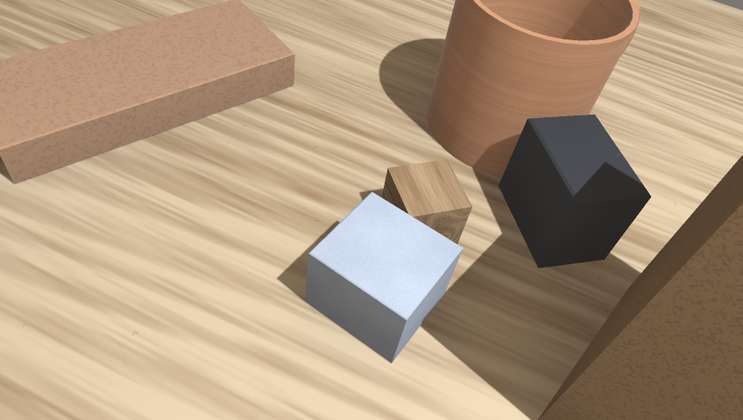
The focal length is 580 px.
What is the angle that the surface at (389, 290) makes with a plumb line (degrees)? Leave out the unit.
90
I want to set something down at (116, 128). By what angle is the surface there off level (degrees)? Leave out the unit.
90
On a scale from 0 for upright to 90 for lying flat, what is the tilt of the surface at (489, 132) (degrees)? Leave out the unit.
0
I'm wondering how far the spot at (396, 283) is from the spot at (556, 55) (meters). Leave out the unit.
0.130
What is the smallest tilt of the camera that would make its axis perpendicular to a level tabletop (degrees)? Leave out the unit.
41
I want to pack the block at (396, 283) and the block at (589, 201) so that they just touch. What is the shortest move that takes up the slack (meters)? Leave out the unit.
0.052
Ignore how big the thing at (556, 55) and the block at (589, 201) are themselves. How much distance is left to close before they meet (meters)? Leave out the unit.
0.005
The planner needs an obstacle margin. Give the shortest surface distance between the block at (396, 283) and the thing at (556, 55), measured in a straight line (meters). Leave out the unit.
0.083
